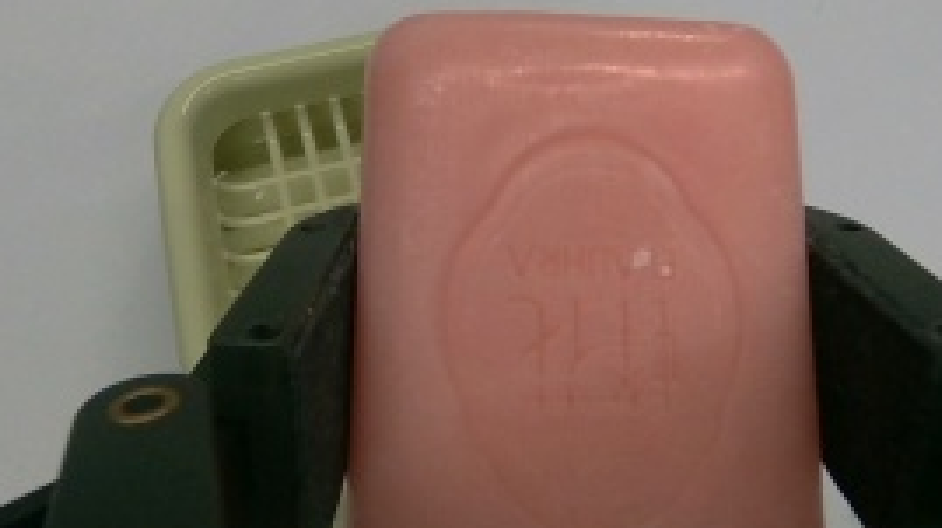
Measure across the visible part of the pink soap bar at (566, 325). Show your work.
Actual size ≈ 4.8 cm
Opposite edges: (358, 325), (807, 325)
Apparent size = 807 - 358 = 449 px
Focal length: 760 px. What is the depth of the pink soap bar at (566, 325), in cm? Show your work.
Distance = focal length * actual size / apparent size = 760 * 4.8 / 449 = 8.1 cm
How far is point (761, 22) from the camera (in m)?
0.240
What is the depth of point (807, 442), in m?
0.081
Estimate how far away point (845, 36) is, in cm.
24.0
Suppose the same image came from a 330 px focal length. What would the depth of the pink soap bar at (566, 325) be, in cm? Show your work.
Distance = focal length * actual size / apparent size = 330 * 4.8 / 449 = 3.5 cm
